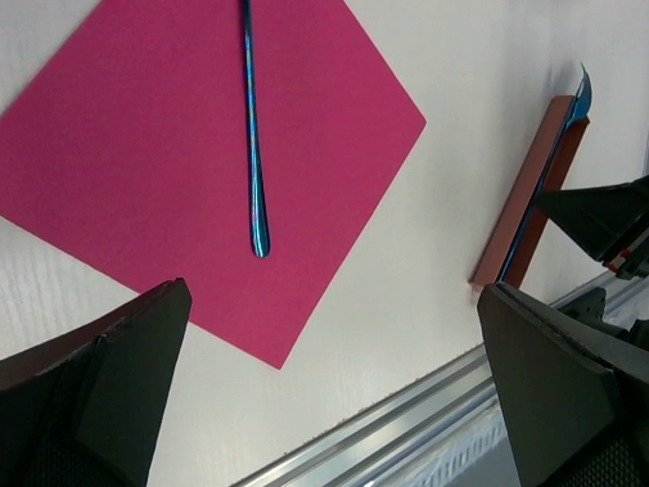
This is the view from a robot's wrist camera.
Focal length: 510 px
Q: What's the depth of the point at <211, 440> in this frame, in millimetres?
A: About 304mm.
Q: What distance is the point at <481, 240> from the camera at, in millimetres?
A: Depth: 438mm.
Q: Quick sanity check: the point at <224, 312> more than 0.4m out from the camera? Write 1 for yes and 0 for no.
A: 0
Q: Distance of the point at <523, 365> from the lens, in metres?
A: 0.11m.
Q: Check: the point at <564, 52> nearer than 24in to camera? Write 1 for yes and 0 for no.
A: 1
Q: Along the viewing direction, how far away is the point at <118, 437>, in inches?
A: Around 4in.
